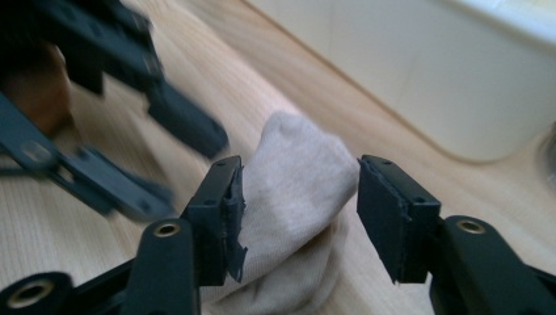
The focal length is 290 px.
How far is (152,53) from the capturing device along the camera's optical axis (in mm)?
127

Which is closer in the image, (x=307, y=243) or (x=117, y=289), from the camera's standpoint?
(x=117, y=289)

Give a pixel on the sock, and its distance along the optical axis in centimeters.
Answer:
[295, 190], 9.7 centimeters

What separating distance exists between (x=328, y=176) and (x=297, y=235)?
22 millimetres

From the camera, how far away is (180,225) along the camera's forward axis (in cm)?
6.5

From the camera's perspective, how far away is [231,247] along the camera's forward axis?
0.248ft

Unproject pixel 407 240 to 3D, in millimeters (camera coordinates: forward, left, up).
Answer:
(70, -32, -20)

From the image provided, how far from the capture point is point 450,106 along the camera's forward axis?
0.134 metres

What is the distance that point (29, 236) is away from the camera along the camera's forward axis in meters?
0.144

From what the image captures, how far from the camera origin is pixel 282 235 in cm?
9.4

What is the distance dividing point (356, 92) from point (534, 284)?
5.89 inches

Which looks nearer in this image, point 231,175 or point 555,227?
point 231,175

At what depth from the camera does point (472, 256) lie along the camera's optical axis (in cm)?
5.5

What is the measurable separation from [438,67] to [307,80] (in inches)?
3.32

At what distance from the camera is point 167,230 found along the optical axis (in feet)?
0.215

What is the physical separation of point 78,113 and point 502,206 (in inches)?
10.02

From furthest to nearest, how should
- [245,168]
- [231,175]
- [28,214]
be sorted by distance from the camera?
[28,214] → [245,168] → [231,175]

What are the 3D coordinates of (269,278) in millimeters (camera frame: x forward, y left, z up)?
(108, 3, -46)
